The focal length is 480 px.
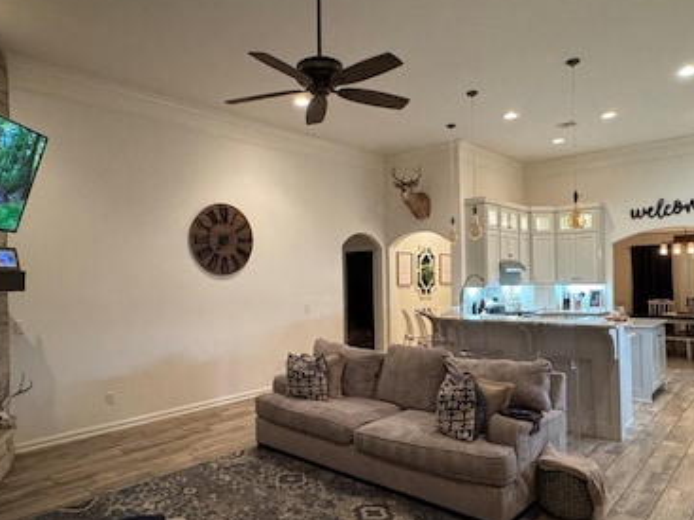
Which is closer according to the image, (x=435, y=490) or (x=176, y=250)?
(x=435, y=490)

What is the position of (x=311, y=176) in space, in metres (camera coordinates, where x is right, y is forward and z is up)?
(-0.54, 7.04, 1.19)

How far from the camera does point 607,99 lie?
5.80 m

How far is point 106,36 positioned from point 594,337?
5.10 meters

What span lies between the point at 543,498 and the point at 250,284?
13.6 feet

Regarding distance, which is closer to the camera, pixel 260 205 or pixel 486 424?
pixel 486 424

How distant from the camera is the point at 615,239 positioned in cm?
799

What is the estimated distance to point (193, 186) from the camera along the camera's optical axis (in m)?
5.62

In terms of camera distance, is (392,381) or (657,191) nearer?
(392,381)

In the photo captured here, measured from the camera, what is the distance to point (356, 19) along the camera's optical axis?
3.84 metres

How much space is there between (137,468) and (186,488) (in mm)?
678

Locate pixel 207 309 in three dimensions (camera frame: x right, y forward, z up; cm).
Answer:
(-168, 569, -60)

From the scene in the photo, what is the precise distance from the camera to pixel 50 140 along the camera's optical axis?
452 cm

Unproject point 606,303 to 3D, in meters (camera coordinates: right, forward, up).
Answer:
(4.23, 8.03, -0.73)

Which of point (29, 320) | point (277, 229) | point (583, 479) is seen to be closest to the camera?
point (583, 479)

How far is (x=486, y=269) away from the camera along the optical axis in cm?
715

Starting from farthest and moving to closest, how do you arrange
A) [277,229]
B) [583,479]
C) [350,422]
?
[277,229] > [350,422] > [583,479]

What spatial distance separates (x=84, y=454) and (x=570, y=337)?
4653mm

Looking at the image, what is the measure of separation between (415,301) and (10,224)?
6.53 meters

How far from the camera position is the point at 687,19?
13.1 feet

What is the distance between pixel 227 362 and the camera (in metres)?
5.89

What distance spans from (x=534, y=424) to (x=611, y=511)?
770mm

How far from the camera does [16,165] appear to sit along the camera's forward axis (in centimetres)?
375
